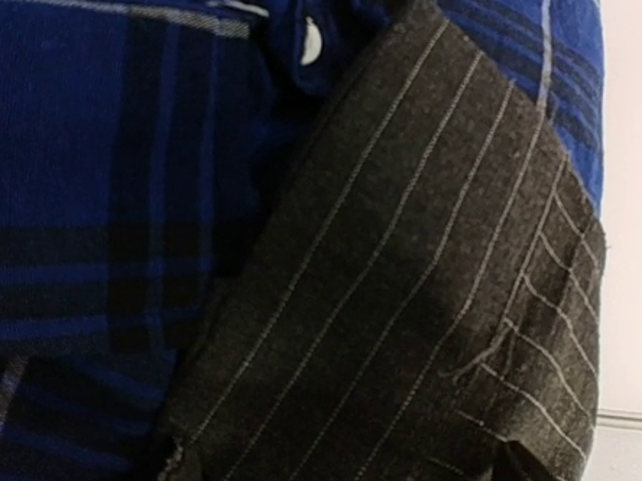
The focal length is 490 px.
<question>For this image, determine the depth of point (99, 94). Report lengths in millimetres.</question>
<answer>68</answer>
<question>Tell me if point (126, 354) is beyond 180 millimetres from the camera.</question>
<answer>no</answer>
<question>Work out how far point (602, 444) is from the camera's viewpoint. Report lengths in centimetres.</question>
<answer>82.1</answer>
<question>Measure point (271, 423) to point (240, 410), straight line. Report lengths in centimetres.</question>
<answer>0.6</answer>
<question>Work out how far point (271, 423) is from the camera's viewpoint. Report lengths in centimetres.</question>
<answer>8.7</answer>
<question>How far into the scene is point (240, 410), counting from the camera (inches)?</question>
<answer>3.4</answer>
